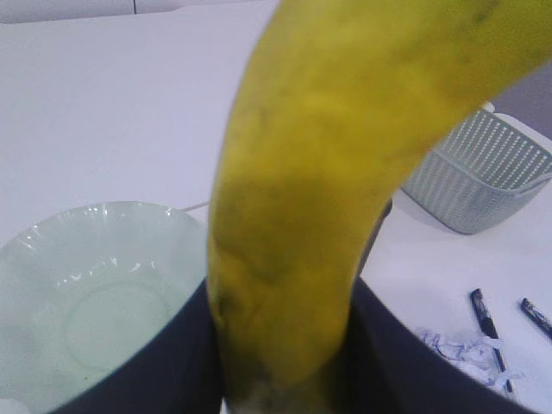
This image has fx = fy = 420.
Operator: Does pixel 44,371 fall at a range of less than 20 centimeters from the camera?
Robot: nope
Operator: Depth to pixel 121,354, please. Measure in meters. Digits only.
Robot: 0.37
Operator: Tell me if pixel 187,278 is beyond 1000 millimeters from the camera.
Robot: nope
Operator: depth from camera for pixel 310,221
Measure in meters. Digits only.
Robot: 0.07
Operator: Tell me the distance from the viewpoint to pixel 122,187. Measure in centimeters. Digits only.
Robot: 53
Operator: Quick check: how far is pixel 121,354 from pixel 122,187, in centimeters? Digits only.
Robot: 22
